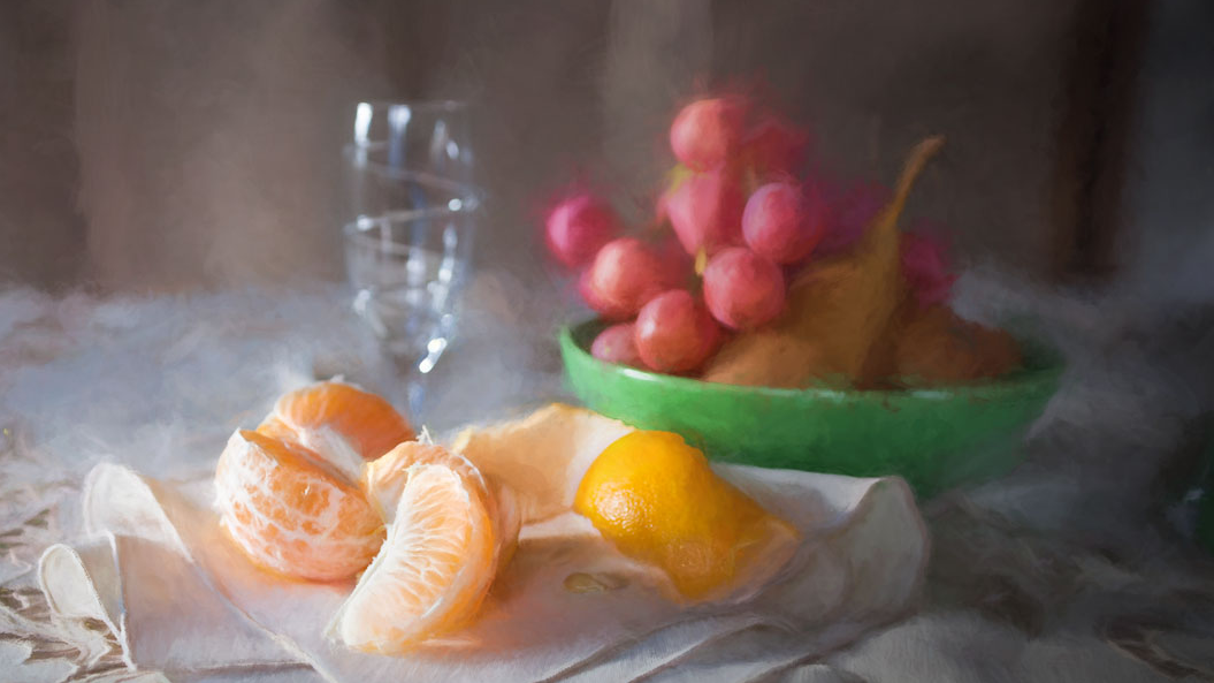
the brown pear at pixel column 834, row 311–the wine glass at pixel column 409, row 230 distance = 8.2 in
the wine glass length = 5.4 in
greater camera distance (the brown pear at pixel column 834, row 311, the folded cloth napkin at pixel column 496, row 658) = the brown pear
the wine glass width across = 2.2 in
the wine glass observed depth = 20.8 in
